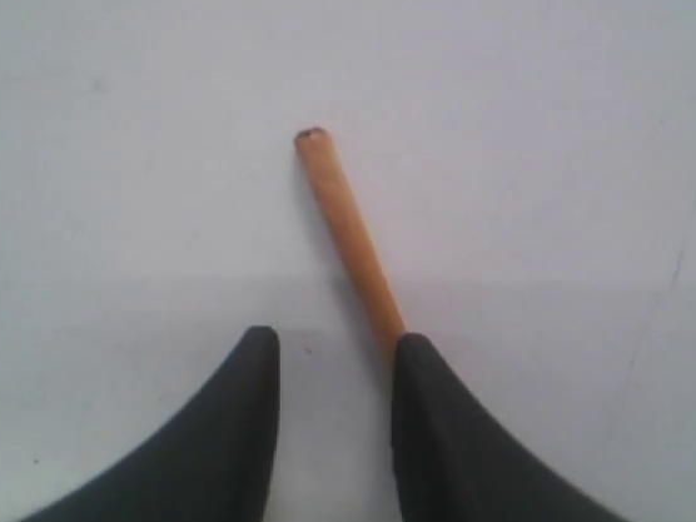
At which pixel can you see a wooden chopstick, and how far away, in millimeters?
[344,227], 127 millimeters

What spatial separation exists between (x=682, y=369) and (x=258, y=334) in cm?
9.7

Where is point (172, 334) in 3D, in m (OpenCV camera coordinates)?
(-0.038, 0.016, 0.132)

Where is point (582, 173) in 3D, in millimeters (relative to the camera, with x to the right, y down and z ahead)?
(49, -18, 130)

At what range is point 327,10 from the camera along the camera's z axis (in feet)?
0.385

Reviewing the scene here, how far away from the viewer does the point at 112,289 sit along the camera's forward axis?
0.129 meters

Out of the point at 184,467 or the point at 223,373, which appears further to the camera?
the point at 223,373

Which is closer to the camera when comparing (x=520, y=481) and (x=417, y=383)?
(x=520, y=481)

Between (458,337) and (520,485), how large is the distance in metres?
0.060

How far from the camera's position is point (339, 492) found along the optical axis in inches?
5.75

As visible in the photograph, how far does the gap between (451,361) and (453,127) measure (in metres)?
0.052

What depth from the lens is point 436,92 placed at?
0.404ft

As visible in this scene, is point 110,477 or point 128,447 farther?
point 128,447

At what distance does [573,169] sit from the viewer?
0.130 metres

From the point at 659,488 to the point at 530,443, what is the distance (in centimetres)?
3.6

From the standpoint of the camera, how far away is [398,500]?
0.139 metres

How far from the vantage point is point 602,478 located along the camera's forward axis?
0.496ft

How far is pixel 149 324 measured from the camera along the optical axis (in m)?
0.131
